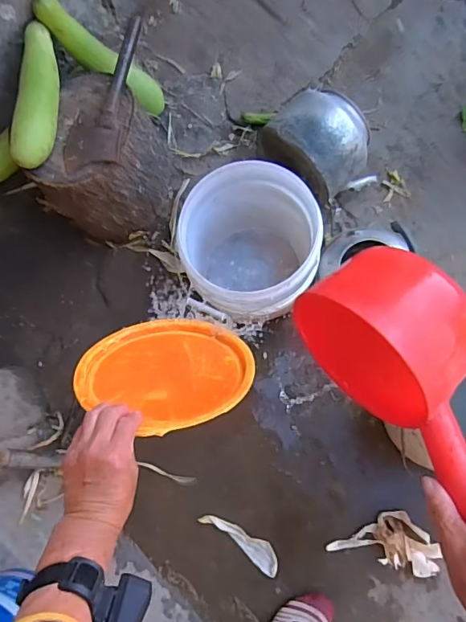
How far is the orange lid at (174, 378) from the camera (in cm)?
64.7
